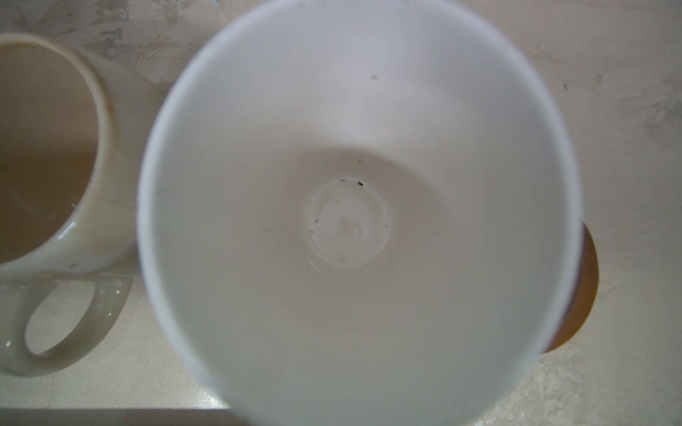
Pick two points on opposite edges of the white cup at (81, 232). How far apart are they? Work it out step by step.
Real span ≈ 13.4 cm
Edge pixels: (81, 50), (81, 357)
Apparent span = 357 - 50 = 307 px
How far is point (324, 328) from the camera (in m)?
0.077
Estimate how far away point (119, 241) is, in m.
0.097
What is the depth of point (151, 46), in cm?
19.4
